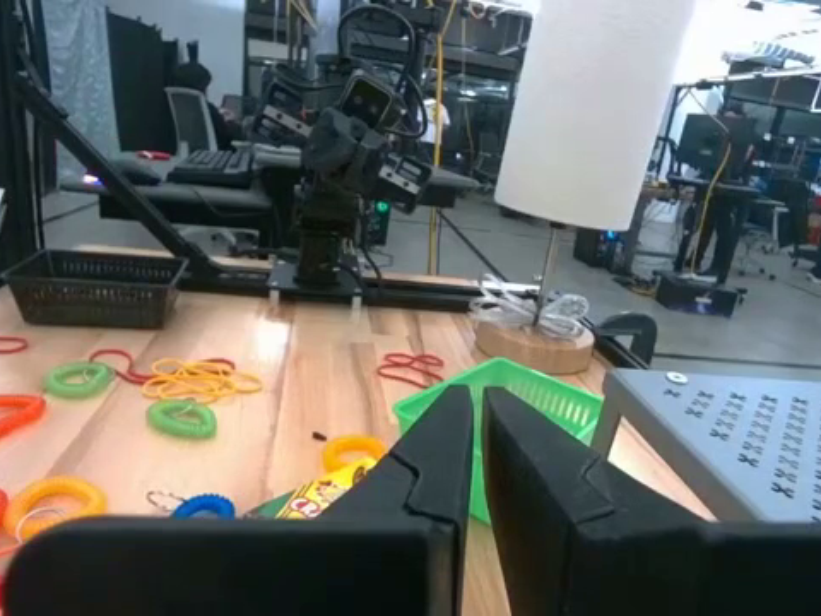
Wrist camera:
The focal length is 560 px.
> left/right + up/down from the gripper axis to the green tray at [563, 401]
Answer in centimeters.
right 9.7, down 17.8
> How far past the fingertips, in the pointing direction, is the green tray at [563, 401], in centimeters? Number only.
31.3
